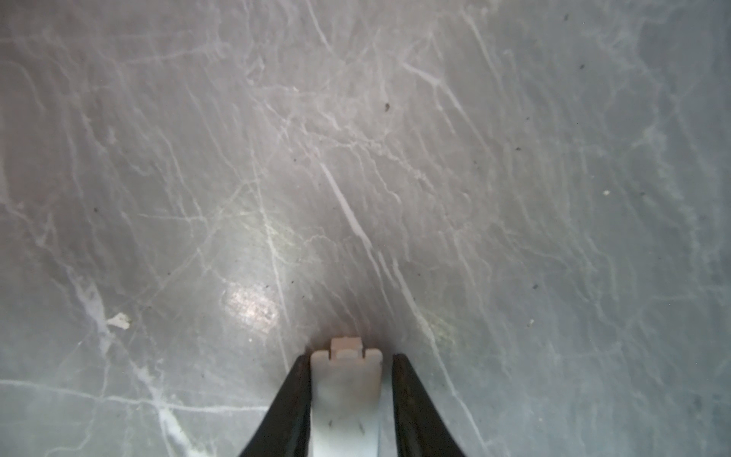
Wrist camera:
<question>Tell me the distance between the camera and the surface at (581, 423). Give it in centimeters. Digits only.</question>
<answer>11</answer>
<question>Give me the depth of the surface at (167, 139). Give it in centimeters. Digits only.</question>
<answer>9</answer>
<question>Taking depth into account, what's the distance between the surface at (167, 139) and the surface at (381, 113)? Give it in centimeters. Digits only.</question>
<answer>7</answer>
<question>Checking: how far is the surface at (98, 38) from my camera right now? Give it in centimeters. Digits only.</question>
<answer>8</answer>
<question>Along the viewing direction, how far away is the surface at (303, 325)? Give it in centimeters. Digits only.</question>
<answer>10</answer>
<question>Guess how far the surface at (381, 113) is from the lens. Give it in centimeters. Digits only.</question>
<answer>9</answer>
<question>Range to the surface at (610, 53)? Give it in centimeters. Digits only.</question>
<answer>9</answer>
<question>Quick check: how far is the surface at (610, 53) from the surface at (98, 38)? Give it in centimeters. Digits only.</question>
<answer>17</answer>
